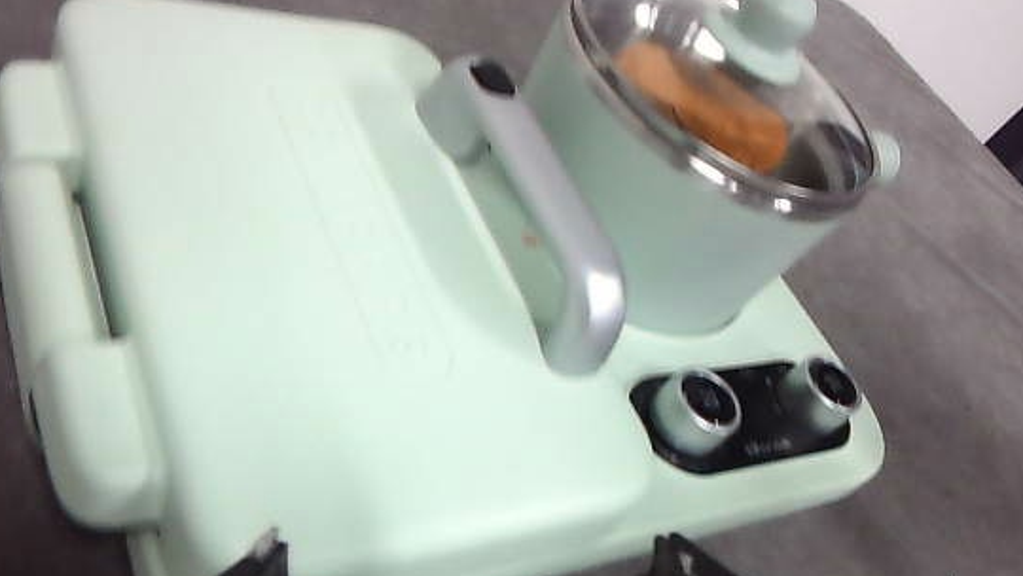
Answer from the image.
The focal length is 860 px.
<question>Let's figure out how wide the knob seen at [694, 406] is. Answer in inches.</question>
<answer>1.3 inches.</answer>
<question>Any idea how far the knob seen at [694, 406] is from the lid seen at [715, 40]? Answer in inches.</question>
<answer>6.1 inches.</answer>
